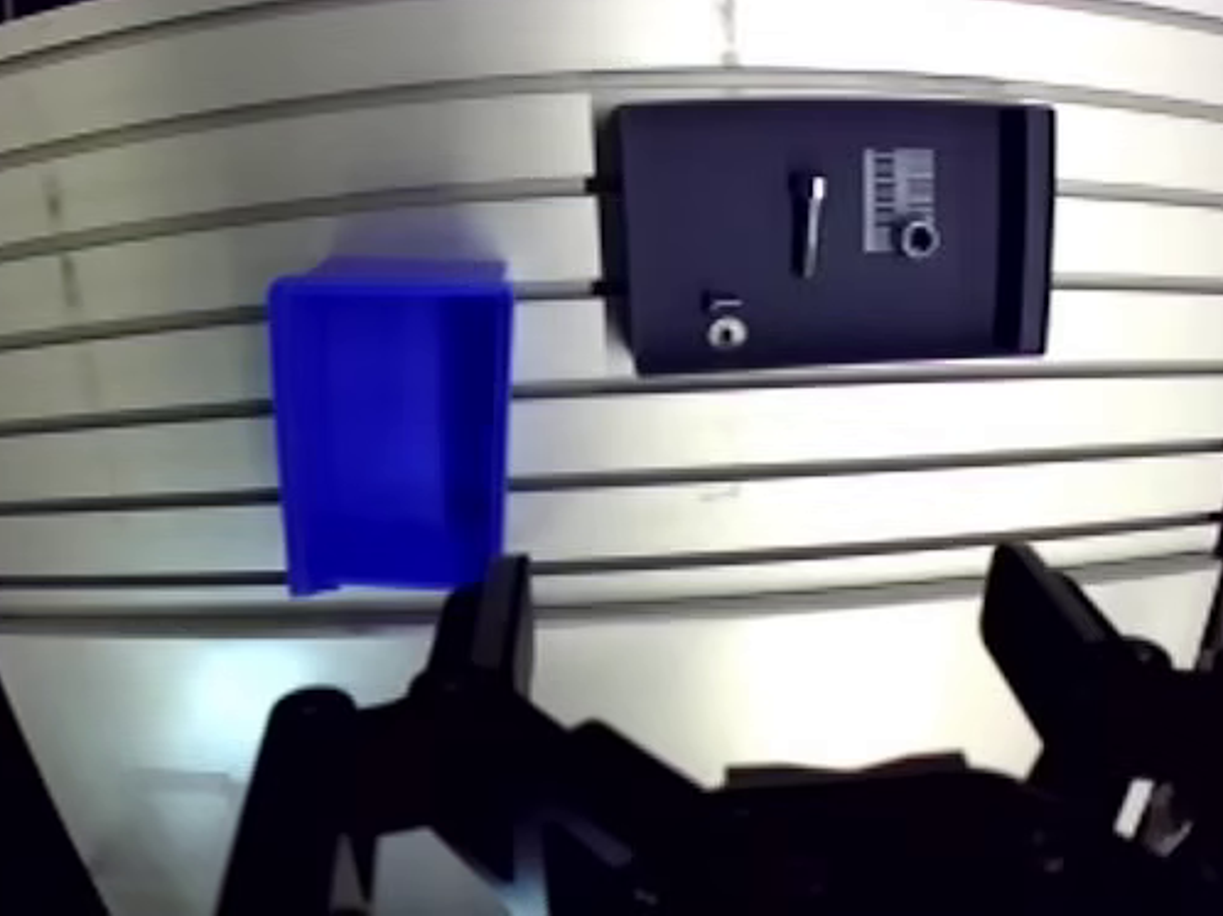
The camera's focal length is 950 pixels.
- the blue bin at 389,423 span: 174 mm
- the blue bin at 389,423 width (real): 103 mm
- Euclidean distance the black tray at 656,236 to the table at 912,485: 195 mm
